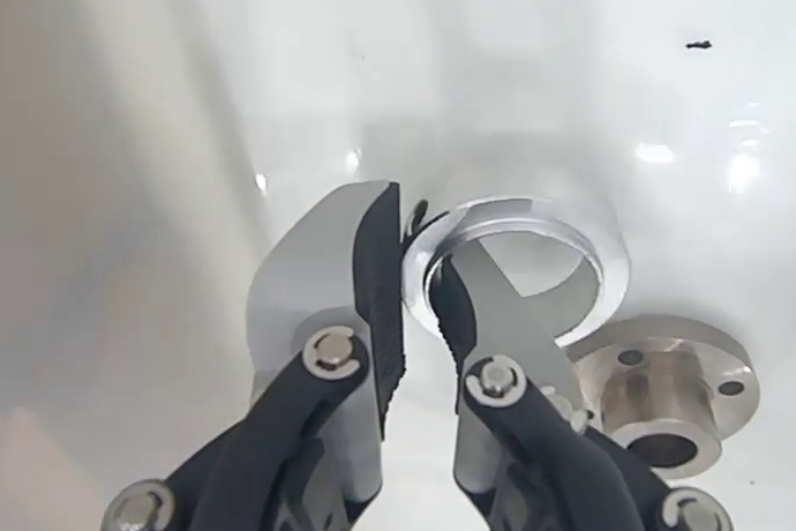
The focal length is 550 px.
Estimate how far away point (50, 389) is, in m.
0.12
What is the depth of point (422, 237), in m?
0.13
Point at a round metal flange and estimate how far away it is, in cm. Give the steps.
Pixel: (669, 388)
Edge pixels: (632, 318), (714, 460)
Apparent span = √((714 − 632)² + (460 − 318)²) = 164 px
Actual span ≈ 4.4 cm
Depth = focal length × actual span ÷ apparent span = 550 × 4.4 ÷ 164 = 14.8 cm
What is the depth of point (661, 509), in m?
0.07
